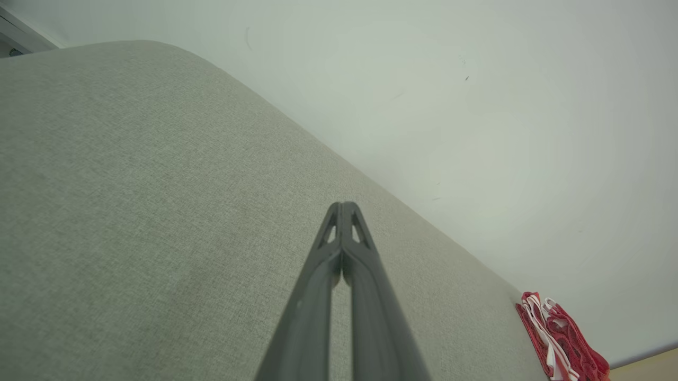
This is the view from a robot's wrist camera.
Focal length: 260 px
Query: Checking: how far is the point at [294, 235] from my camera right now?
Result: ~24.1 cm
Query: Kindly provide the distance between the point at [175, 252] and the point at [469, 30].
Result: ~54.6 cm
Query: In this image, which is closer: the point at [470, 368] or the point at [124, 152]?
Result: The point at [124, 152]
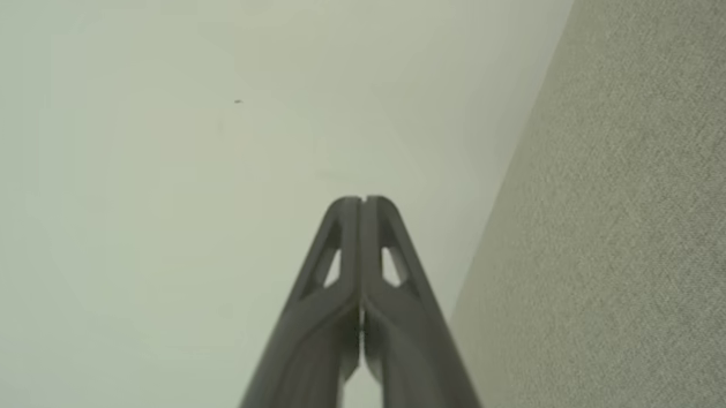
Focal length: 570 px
Query: Checking: how far is the point at [398, 76] from my camera right now?
Result: ~53.7 cm
Query: Kindly provide the distance between the point at [396, 6] and the point at [317, 87].
Result: ~11.3 cm
Query: In this image, which is closer: the point at [396, 6] or the point at [172, 164]?
Result: The point at [396, 6]
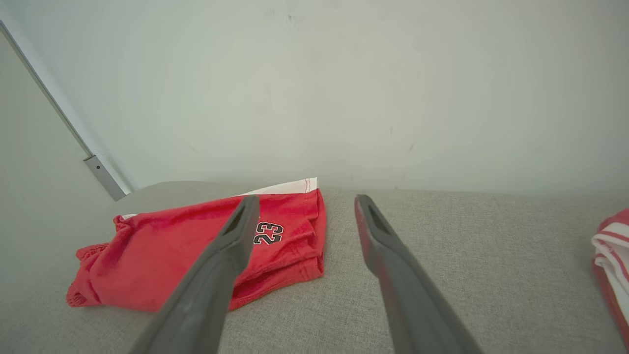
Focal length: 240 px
Query: Checking: how far is the point at [188, 172] from my camera right now?
Result: ~72.1 cm
Query: Kindly provide the distance between the point at [500, 318] and the point at [188, 172].
Result: ~76.1 cm
Query: In this image, which is closer: the point at [500, 318] or the point at [498, 254]?
Result: The point at [500, 318]
